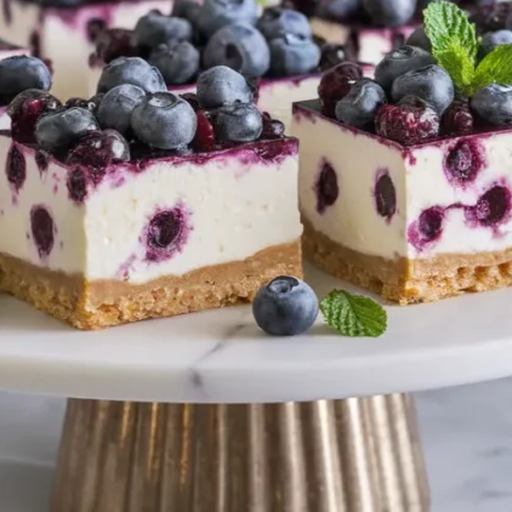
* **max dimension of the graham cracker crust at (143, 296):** 6.9 cm
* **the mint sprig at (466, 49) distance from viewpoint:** 71.2 cm
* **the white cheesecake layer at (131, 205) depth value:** 67.6 cm
